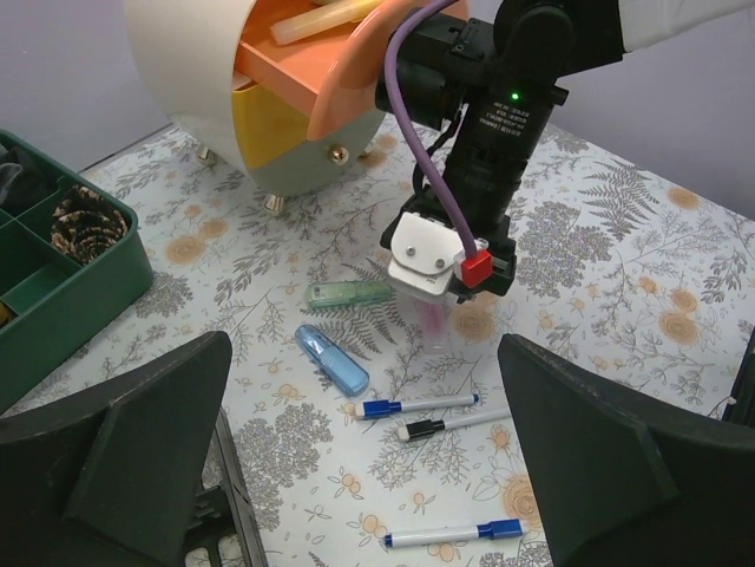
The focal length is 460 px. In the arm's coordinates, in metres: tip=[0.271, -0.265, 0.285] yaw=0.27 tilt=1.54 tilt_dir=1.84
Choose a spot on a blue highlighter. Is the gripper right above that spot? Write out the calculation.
Blue highlighter: at (339, 366)
Where the gripper would land: (342, 520)
Gap right in the image ≈ -0.009 m
Gap up in the image ≈ 0.123 m
Image right, in the arm's axes = (cos(yaw), sin(yaw)) = (cos(0.27), sin(0.27)) = (0.964, 0.267)
Image up, in the arm's axes = (-sin(yaw), cos(yaw)) = (-0.267, 0.964)
Move = gap right · image right + gap up · image up = -0.009 · (0.964, 0.267) + 0.123 · (-0.267, 0.964) = (-0.042, 0.116) m
New position = tip + move = (0.271, -0.265) + (-0.042, 0.116) = (0.229, -0.149) m
Length of the move = √((-0.042)² + 0.116²) = 0.123 m
Lined up (within 0.02 m)? 0.123 ≥ 0.02, so no
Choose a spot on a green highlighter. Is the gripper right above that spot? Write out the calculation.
Green highlighter: at (334, 294)
Where the gripper would land: (342, 520)
Gap right in the image ≈ -0.017 m
Gap up in the image ≈ 0.202 m
Image right, in the arm's axes = (cos(yaw), sin(yaw)) = (cos(0.27), sin(0.27)) = (0.964, 0.267)
Image up, in the arm's axes = (-sin(yaw), cos(yaw)) = (-0.267, 0.964)
Move = gap right · image right + gap up · image up = -0.017 · (0.964, 0.267) + 0.202 · (-0.267, 0.964) = (-0.070, 0.190) m
New position = tip + move = (0.271, -0.265) + (-0.070, 0.190) = (0.201, -0.075) m
Length of the move = √((-0.070)² + 0.190²) = 0.202 m
Lined up (within 0.02 m)? 0.202 ≥ 0.02, so no
